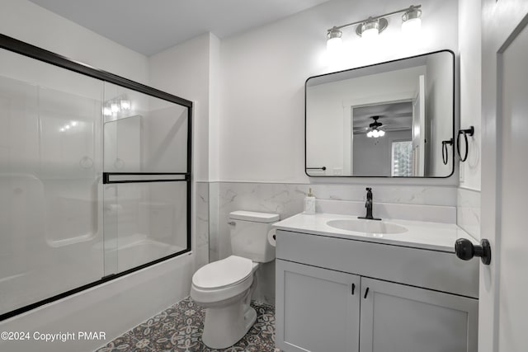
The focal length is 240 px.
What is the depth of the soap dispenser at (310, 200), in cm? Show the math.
Edges: (310, 187), (309, 214)
Actual size ≈ 20.1 cm
Size in the image = sqrt((310 - 309)^2 + (214 - 187)^2) = 27 px
Depth = focal length * actual size / size in the image = 240 * 20.1 / 27 = 178.7 cm
